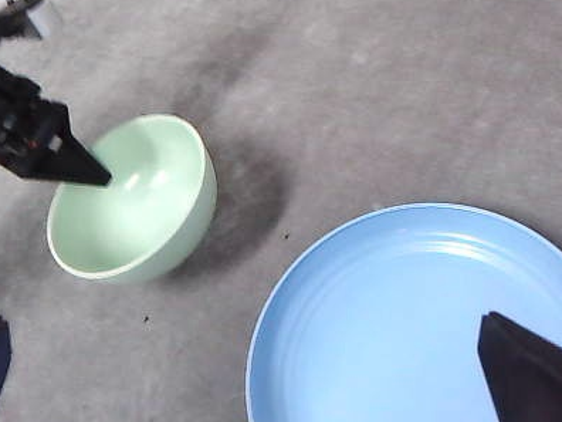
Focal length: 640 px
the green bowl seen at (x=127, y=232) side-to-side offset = left 0.094 m
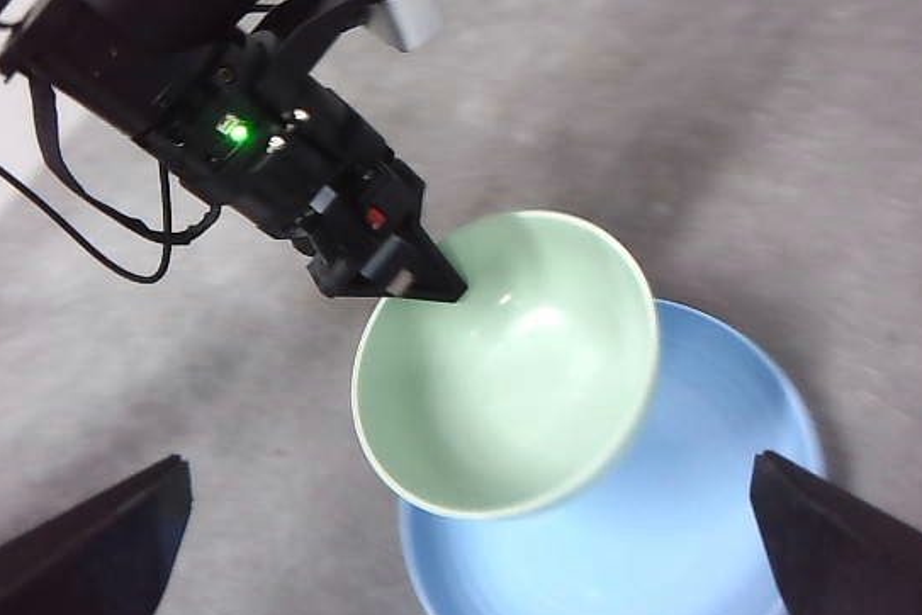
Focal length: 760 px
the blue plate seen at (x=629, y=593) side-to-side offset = right 0.072 m
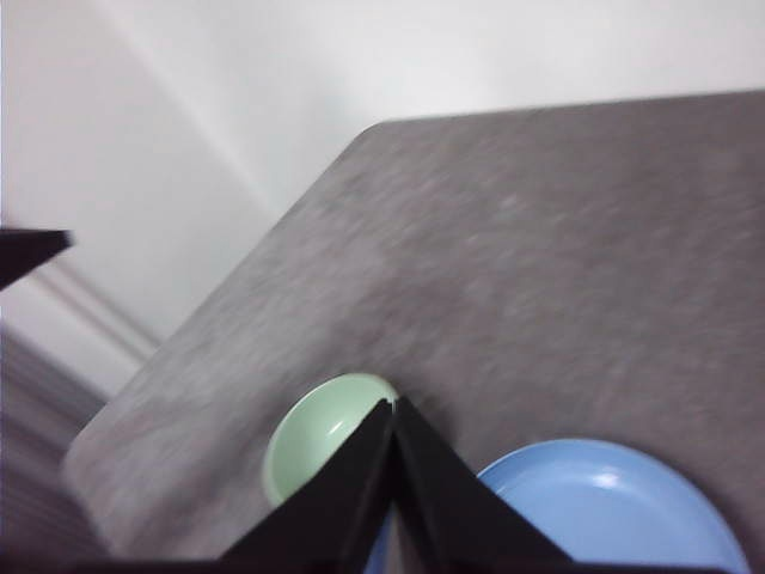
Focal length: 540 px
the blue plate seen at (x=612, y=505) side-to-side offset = right 0.155 m
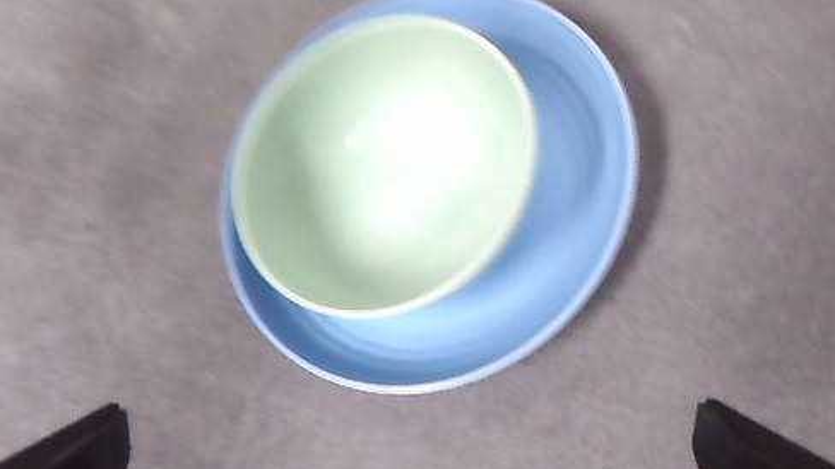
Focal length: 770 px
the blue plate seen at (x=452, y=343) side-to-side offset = right 0.018 m
